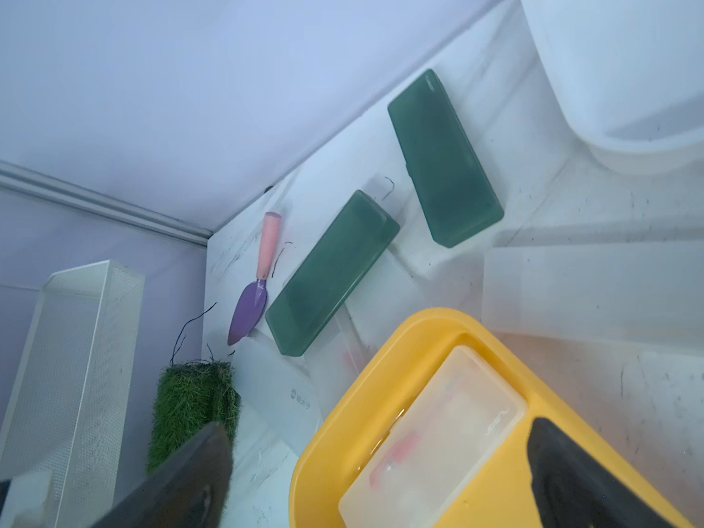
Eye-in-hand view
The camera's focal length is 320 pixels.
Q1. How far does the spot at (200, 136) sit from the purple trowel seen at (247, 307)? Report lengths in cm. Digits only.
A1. 26.6

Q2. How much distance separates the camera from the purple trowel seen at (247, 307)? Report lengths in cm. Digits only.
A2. 53.8

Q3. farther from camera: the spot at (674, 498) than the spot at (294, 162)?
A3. No.

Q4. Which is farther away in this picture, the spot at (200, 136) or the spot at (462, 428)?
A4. spot at (200, 136)

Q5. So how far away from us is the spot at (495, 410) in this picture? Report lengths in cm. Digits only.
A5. 24.1

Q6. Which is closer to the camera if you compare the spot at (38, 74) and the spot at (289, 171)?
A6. spot at (38, 74)

